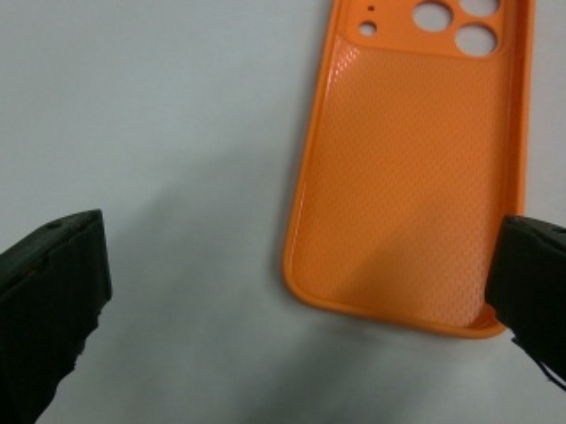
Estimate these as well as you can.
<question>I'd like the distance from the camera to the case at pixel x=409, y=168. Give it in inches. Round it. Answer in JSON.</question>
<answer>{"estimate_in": 6}</answer>
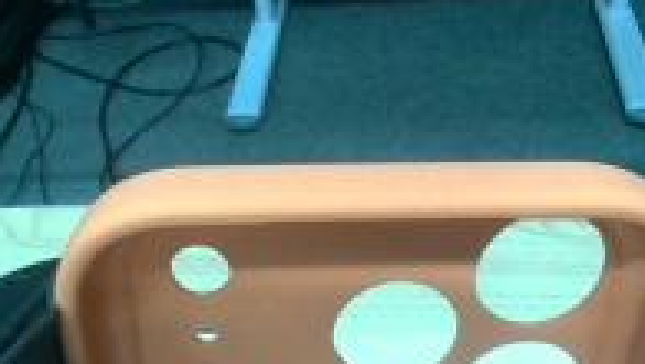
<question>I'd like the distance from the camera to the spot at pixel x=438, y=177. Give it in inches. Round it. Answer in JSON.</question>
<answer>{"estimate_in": 3}</answer>
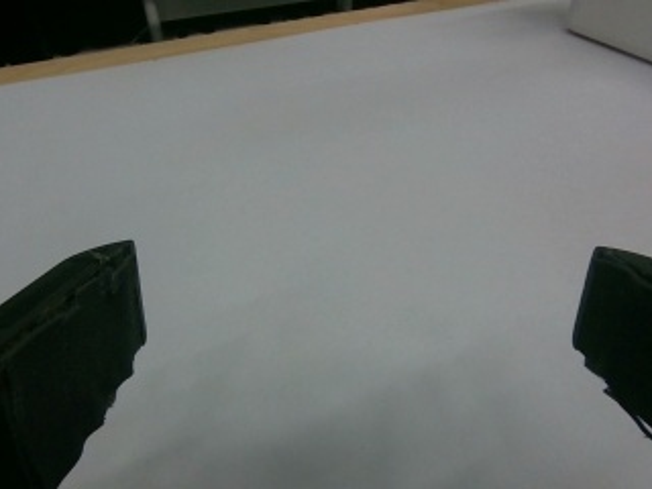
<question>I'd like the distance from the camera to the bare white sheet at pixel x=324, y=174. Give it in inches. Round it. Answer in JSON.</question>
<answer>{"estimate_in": 10}</answer>
